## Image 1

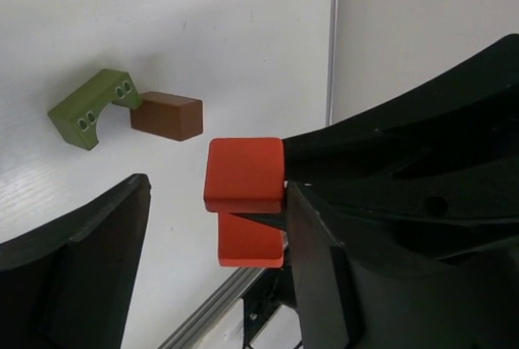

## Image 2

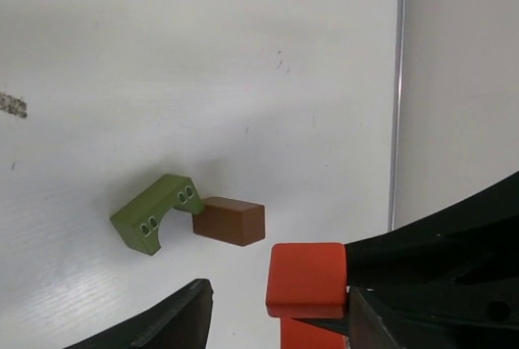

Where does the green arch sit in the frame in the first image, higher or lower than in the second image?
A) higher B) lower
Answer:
A
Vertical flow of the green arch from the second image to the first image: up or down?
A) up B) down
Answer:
A
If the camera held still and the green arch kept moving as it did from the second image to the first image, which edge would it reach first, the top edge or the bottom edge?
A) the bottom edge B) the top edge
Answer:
B
